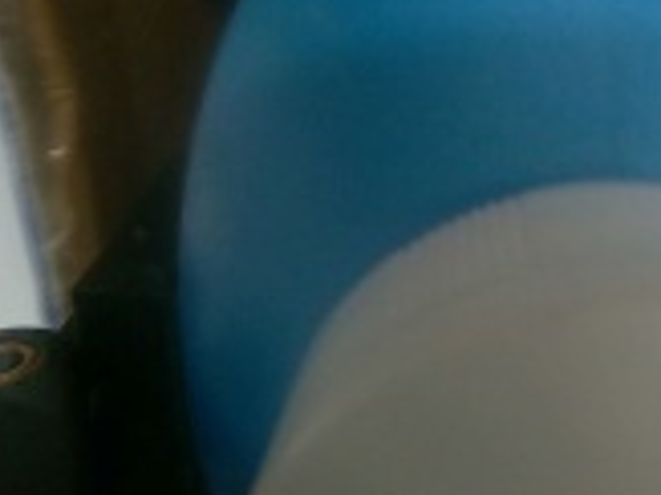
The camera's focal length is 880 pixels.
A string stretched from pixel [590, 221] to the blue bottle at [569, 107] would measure 1.1 centimetres.
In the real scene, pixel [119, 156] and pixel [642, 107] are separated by 6.0 centimetres, point to point.
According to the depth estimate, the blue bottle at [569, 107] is 7.5 centimetres from the camera.
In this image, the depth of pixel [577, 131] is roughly 7.5 centimetres.
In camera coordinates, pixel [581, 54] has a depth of 7.5 centimetres.
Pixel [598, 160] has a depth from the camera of 7.5 centimetres.
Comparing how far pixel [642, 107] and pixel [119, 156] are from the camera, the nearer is pixel [642, 107].
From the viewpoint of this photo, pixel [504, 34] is 7.6 centimetres away.
